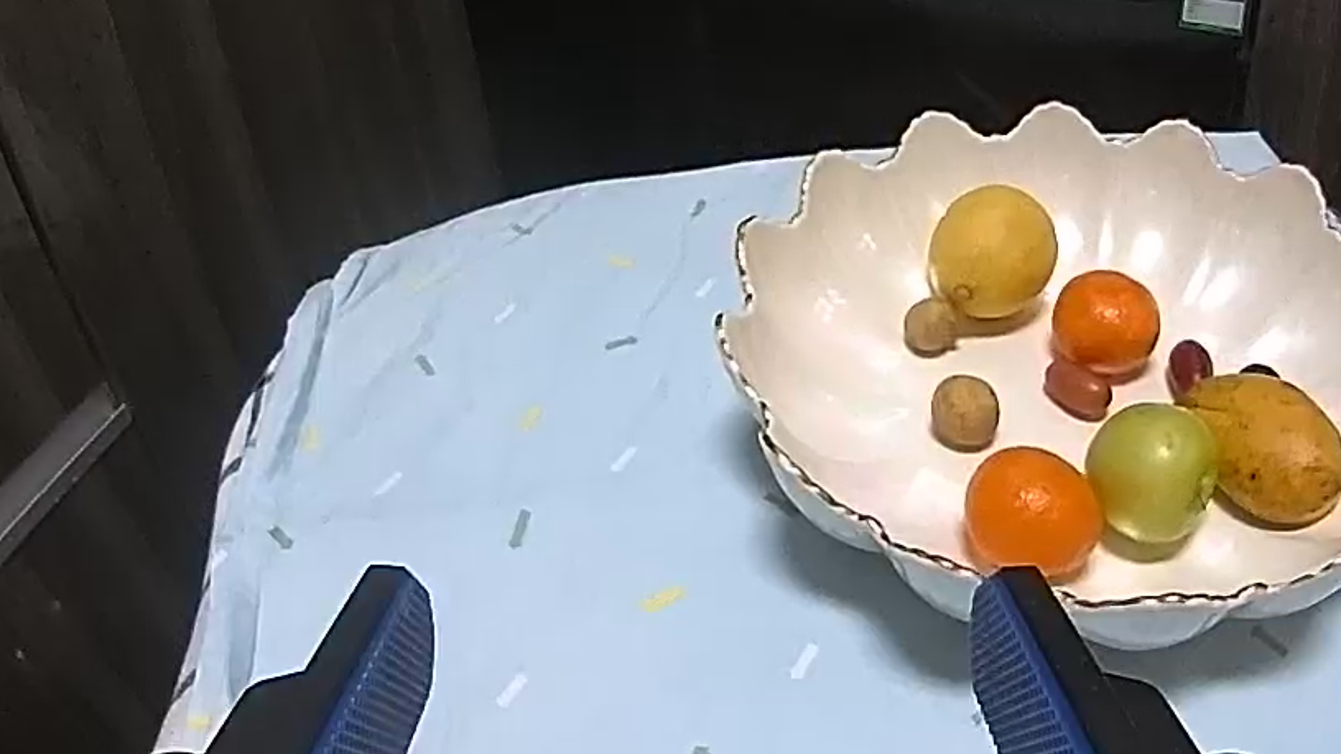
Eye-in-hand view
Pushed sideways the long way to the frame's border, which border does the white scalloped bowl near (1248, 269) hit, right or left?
left
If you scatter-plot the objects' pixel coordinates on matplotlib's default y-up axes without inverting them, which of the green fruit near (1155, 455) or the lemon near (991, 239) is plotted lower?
the lemon
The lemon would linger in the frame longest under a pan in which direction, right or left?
right
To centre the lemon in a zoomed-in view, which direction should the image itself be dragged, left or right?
left
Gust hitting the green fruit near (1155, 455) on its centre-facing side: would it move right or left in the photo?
right
